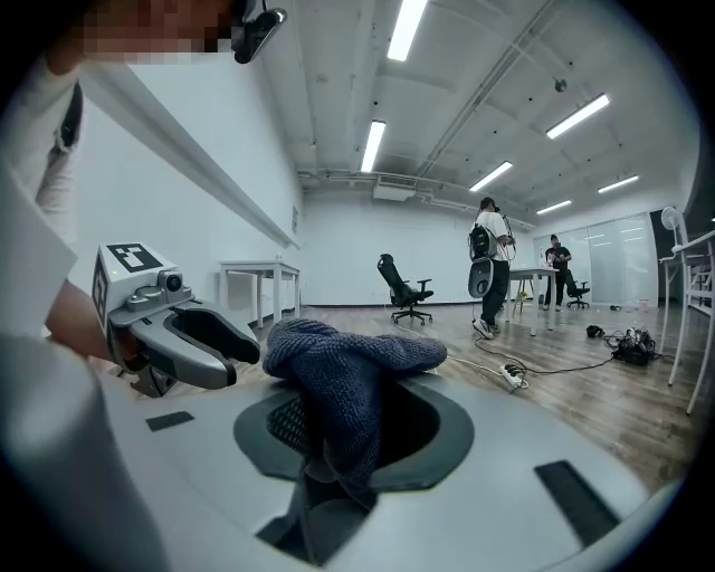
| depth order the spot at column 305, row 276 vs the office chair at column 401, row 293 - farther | the spot at column 305, row 276 |
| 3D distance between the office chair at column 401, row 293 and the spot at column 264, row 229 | 2.23 m |
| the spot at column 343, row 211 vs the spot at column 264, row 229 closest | the spot at column 264, row 229 |
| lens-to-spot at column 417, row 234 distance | 4.35 m |
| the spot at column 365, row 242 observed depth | 4.22 m |
